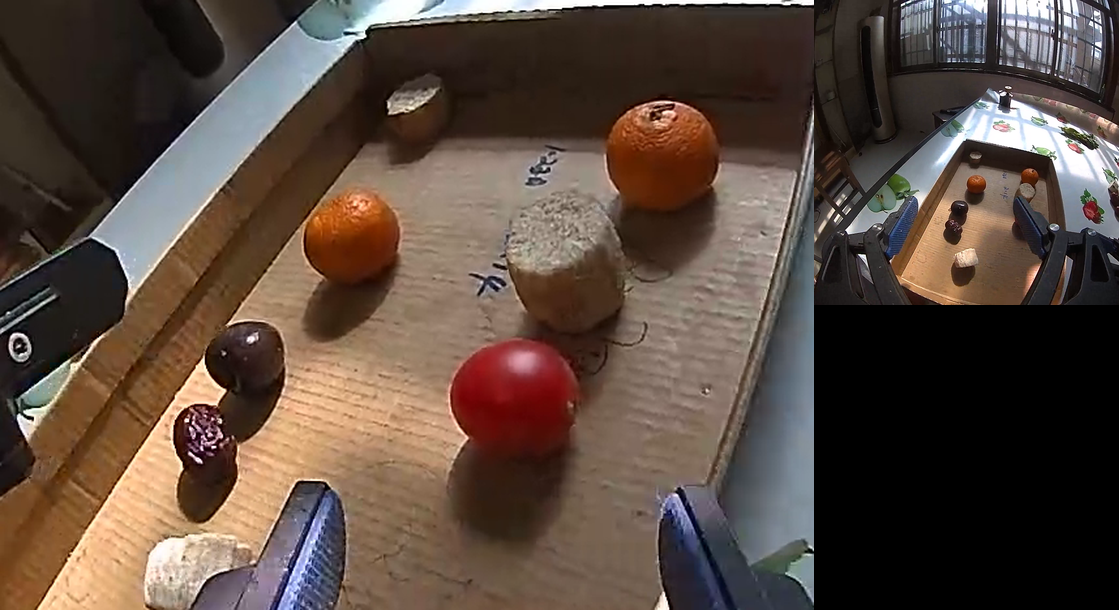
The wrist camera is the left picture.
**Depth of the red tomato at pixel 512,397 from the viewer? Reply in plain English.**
The estimated depth of the red tomato at pixel 512,397 from the camera is 19.1 cm.

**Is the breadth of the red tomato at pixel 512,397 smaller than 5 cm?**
Yes

